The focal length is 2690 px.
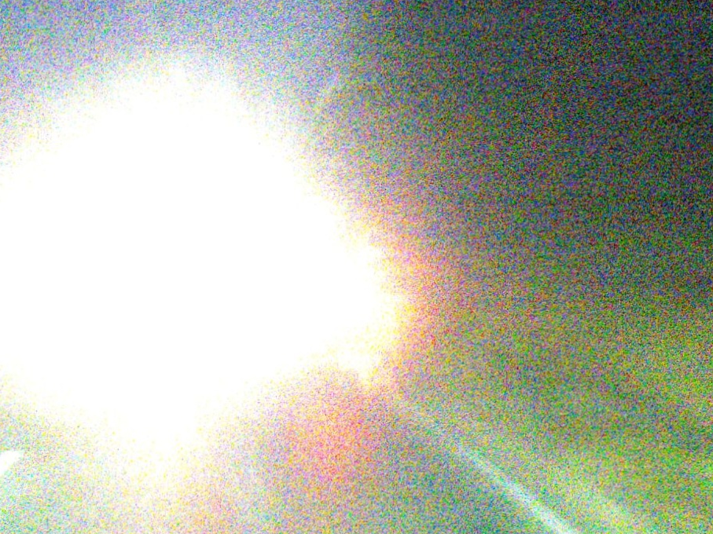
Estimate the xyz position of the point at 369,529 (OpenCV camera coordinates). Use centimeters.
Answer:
(7, 144, 1487)

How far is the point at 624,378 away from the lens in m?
26.0

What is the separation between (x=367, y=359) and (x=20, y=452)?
10966mm

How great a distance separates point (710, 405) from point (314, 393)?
890 cm

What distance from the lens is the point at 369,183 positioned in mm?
29649

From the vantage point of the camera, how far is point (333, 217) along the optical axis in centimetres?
2968

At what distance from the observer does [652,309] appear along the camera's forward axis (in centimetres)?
3099

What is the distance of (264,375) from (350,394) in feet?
3.18

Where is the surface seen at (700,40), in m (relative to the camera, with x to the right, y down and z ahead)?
(5.09, -3.34, 40.16)

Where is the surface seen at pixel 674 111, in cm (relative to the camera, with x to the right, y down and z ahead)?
(515, -250, 4397)

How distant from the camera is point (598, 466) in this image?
16776 millimetres

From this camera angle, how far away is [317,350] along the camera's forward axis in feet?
97.6

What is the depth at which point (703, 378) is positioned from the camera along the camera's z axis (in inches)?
915

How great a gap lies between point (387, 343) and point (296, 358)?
1024 millimetres

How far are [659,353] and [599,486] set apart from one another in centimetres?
1015

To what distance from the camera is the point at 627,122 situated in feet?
162

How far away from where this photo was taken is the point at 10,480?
58.1 feet
